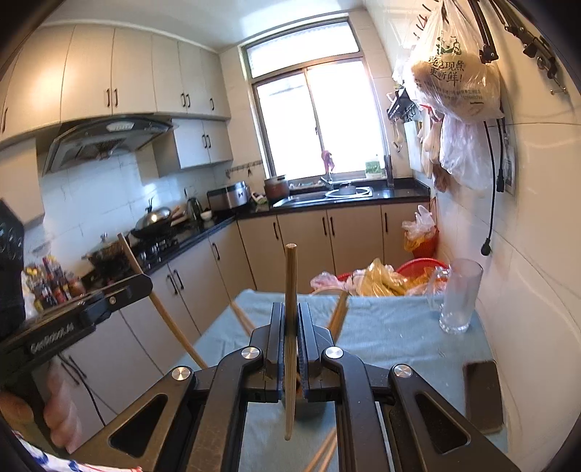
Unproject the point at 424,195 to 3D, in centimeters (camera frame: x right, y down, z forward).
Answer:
(87.2, -35.3, 118.3)

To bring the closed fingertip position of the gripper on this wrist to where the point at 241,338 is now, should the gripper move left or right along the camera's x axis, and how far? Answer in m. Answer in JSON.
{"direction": "left", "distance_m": 0.114}

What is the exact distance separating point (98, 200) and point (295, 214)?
141.3 cm

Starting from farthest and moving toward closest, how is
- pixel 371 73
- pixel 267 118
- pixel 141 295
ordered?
pixel 267 118 → pixel 371 73 → pixel 141 295

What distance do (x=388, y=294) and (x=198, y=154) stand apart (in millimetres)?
1719

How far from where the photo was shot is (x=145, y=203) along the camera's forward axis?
4.833 ft

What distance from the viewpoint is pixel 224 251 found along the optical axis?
1.584m

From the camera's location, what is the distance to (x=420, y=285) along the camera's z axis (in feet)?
2.580

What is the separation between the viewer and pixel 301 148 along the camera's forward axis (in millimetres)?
1949

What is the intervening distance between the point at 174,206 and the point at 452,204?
1.990 metres

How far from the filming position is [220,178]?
87.63 inches

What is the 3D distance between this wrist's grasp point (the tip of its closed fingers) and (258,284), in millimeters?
1855

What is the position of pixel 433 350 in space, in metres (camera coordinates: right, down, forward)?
(0.300, 0.203, 0.349)

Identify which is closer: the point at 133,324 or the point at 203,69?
the point at 133,324

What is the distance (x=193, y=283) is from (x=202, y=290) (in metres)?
0.095

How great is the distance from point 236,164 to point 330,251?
132.1 cm

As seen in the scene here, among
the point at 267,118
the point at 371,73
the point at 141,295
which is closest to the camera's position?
the point at 141,295

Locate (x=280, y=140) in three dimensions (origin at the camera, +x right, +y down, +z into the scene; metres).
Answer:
(-0.063, -1.072, 1.982)

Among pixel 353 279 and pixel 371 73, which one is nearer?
pixel 353 279

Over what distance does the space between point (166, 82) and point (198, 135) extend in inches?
22.68

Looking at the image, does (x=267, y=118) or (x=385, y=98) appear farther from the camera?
(x=267, y=118)

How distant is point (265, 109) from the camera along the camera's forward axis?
1885 mm

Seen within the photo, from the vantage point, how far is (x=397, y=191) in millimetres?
1387

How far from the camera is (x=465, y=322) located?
0.354 metres

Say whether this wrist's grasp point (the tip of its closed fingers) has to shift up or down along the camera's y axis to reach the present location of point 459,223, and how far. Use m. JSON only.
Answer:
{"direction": "up", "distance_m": 0.152}

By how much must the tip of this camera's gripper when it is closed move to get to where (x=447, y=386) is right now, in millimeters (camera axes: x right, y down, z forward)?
(285, 205, 134)

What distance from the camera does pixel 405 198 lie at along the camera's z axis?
1227 millimetres
